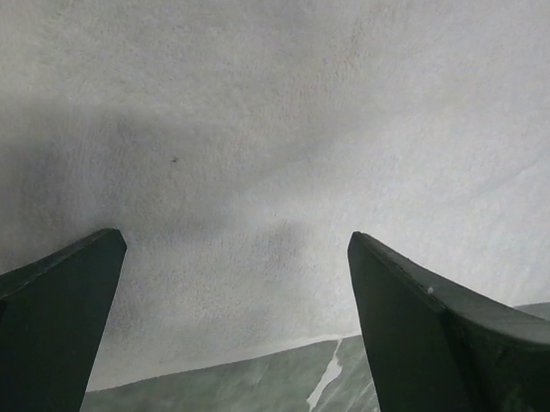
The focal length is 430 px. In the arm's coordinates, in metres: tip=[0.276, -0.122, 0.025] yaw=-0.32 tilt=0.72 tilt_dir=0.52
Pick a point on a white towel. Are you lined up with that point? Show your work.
White towel: at (249, 101)
Spot straight below the gripper: (202, 213)
Offset right in the image: about 0.020 m
Offset up in the image: about 0.042 m
Image right, in the arm's axes = (cos(yaw), sin(yaw)) = (cos(-0.32), sin(-0.32)) = (0.949, -0.315)
Image up, in the arm's axes = (-sin(yaw), cos(yaw)) = (0.315, 0.949)
Move = offset right * image right + offset up * image up = 0.020 * (0.949, -0.315) + 0.042 * (0.315, 0.949) = (0.032, 0.034) m
Goal = tip + move = (0.276, -0.122) + (0.032, 0.034) = (0.308, -0.088) m
Length of the move = sqrt(0.032^2 + 0.034^2) = 0.047 m
Lined up (within 0.02 m)? 0.047 >= 0.02, so no
